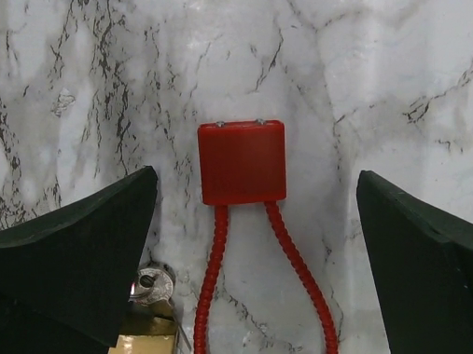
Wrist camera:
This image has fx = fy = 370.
### Should the end effector go left or right so it's aligned with the brass padlock? Tell me briefly.
Left for the brass padlock.

